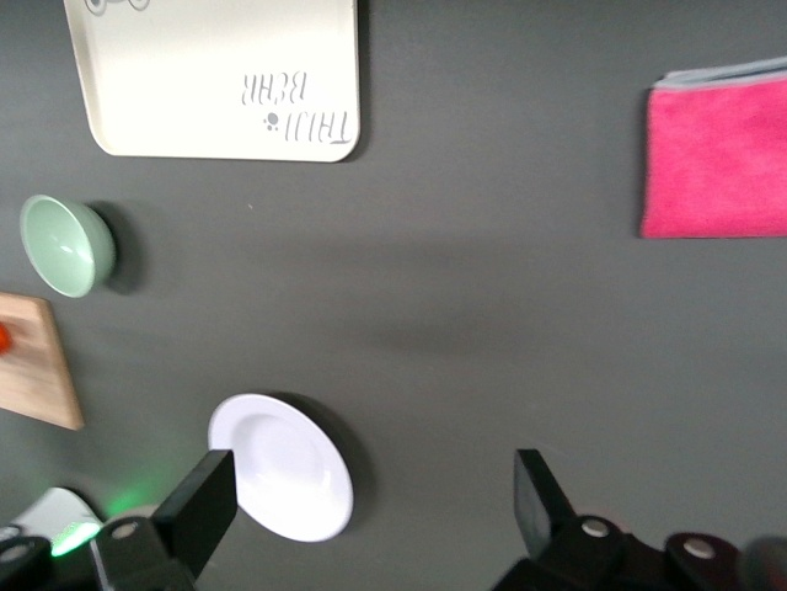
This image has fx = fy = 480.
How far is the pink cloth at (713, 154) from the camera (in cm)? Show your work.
Actual span ≈ 11.3 cm
Edges: (713, 79), (713, 237)
Apparent span = 237 - 79 = 158 px
Depth = focal length · actual span / apparent span = 480 · 11.3 / 158 = 34.3 cm
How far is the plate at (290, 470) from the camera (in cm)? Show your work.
Actual span ≈ 22.1 cm
Edges: (247, 394), (320, 541)
Apparent span = √((320 - 247)² + (541 - 394)²) = 164 px
Depth = focal length · actual span / apparent span = 480 · 22.1 / 164 = 64.7 cm
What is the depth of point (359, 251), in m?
0.507
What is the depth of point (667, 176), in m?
0.358
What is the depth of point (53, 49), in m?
0.597
